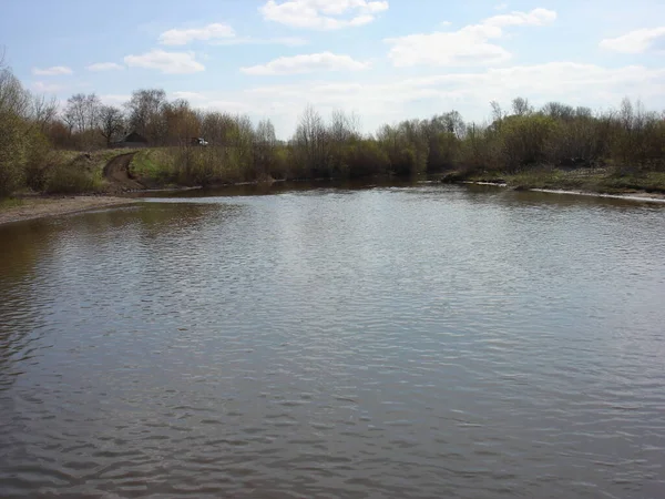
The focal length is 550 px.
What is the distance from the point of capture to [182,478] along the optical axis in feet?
24.6

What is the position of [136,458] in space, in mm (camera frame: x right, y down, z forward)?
(-2871, 3067, 8016)

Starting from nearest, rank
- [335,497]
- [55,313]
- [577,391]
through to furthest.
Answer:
[335,497], [577,391], [55,313]

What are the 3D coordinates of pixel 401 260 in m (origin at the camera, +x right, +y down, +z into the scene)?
(2.74, 0.42, 21.59)

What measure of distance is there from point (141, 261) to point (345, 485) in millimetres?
17926

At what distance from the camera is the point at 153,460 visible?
7949 millimetres

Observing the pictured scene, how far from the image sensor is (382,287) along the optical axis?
17328 millimetres

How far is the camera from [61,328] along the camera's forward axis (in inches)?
563

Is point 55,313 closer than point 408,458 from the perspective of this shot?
No

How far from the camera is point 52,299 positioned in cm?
1706

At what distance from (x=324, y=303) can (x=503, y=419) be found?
764cm

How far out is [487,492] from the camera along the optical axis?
705 cm

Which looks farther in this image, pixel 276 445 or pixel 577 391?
pixel 577 391

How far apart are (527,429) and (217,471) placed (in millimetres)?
4771

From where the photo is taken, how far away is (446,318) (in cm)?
1412

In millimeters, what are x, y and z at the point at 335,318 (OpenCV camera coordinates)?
(73, 1825, 14391)

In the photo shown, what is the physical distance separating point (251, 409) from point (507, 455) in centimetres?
427

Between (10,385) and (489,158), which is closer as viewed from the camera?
(10,385)

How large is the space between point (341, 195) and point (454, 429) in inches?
1981

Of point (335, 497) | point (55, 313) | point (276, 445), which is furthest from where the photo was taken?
point (55, 313)

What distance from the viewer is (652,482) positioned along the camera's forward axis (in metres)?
7.18

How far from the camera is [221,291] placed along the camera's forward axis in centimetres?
1748

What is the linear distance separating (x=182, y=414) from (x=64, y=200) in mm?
49020
